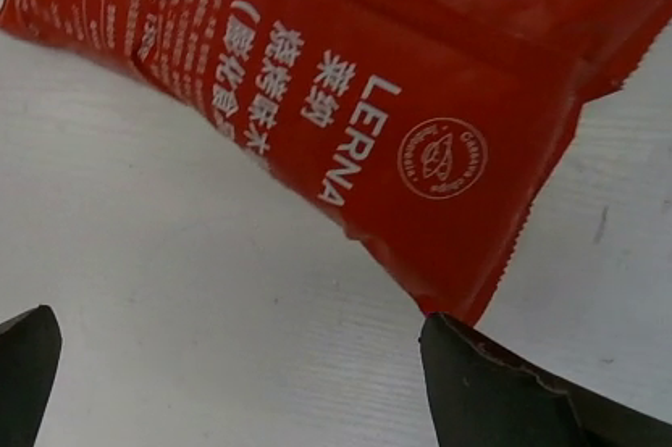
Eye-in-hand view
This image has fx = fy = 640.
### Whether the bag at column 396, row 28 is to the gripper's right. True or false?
True.

